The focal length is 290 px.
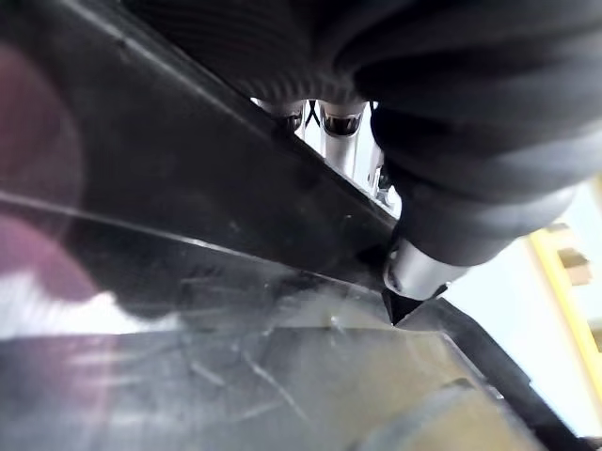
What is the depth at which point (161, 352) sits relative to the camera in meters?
0.078

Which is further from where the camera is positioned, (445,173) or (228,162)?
(228,162)

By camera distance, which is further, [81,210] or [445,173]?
[81,210]

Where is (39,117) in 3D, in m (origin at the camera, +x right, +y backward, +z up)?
(-0.065, -0.072, 0.030)

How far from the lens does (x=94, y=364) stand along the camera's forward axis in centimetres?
6.6

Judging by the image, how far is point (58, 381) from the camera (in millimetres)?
60

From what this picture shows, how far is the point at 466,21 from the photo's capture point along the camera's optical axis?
4.2 centimetres

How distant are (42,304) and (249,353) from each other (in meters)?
0.055

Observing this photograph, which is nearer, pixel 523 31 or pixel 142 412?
pixel 523 31

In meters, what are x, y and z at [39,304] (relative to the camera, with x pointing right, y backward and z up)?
(-0.060, -0.066, -0.014)

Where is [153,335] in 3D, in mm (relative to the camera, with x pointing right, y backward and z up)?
(-41, -80, -25)

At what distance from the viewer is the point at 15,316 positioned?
0.061 meters

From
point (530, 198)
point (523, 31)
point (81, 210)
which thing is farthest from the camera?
point (81, 210)

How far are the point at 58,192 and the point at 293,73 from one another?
7.2 cm

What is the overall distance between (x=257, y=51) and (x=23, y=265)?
0.075m

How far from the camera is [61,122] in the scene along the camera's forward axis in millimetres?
74

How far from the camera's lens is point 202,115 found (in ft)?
0.282

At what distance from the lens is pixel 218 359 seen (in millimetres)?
88

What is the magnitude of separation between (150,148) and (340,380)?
10.2cm

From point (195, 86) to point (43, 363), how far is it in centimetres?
7.4

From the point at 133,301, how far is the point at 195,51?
7.0cm

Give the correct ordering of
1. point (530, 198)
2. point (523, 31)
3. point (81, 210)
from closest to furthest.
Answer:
1. point (523, 31)
2. point (530, 198)
3. point (81, 210)

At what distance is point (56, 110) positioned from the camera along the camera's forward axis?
0.072 m
